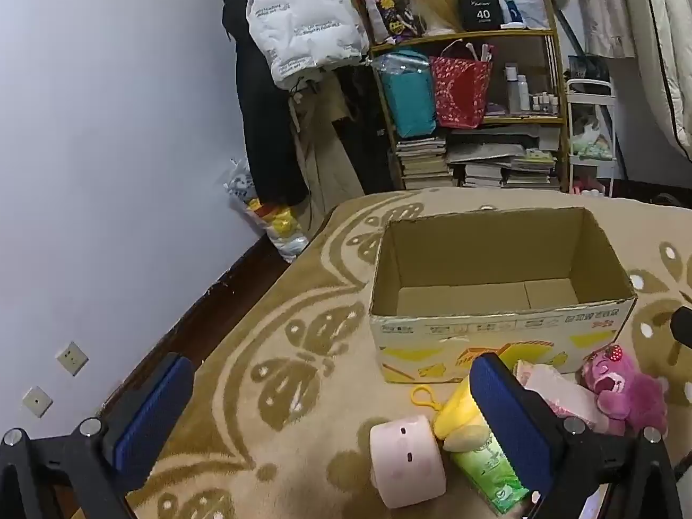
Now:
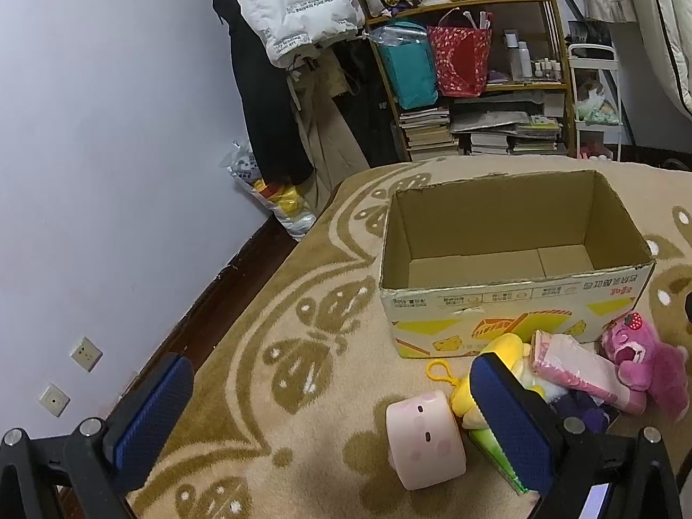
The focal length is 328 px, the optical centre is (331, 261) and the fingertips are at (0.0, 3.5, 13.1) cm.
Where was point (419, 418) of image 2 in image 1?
[402, 439]
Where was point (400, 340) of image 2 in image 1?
[386, 365]
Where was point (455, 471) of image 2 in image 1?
[435, 491]
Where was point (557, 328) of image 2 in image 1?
[539, 358]
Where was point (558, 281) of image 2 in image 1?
[540, 314]
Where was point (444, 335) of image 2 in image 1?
[429, 362]
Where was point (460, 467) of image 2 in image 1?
[440, 487]
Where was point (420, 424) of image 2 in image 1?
[402, 445]
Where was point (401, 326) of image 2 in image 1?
[388, 351]
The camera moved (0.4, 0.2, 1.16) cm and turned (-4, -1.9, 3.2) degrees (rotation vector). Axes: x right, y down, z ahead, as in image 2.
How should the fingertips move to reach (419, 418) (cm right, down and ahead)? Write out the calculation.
Same point in image 1: (402, 439)
Lens distortion: too large to triangulate
Depth ≈ 22.2 cm
Right of the camera ≈ 6.7 cm
Down from the camera ≈ 11.9 cm
From the fingertips = (right, down, depth) - fingertips = (6.7, 11.9, 22.2) - (0.0, 3.5, 13.1) = (6.7, 8.4, 9.1) cm
Would closing now pinch that exact spot? no
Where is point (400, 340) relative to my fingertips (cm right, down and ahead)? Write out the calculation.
Same point in image 1: (386, 365)
Lens distortion: small
Corrected for the turn = (386, 365) rotated by (4, 1.9, -3.2) degrees = (401, 337)
Disparity in y = 337 - 340 = -3 px, too small to triangulate
Depth ≈ 30.2 cm
Right of the camera ≈ 6.6 cm
Down from the camera ≈ 7.6 cm
From the fingertips = (right, down, depth) - fingertips = (6.6, 7.6, 30.2) - (0.0, 3.5, 13.1) = (6.6, 4.1, 17.1) cm
Would closing now pinch that exact spot? no
